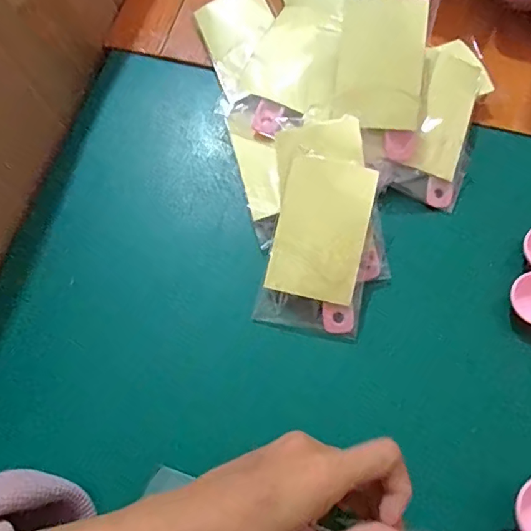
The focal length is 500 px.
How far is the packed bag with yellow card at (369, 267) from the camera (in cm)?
33.2
